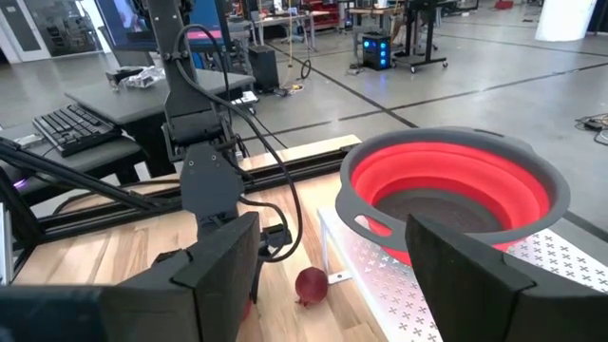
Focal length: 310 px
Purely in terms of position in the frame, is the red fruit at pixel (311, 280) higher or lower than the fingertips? The red fruit at pixel (311, 280) is lower in the frame.
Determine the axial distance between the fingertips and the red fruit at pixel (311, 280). Around 25.0 cm to go.
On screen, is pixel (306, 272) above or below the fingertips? Pixel (306, 272) appears below the fingertips in the image.
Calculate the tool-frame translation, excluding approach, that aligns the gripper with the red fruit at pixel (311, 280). Go 0.1 cm to the left and 23.6 cm down.
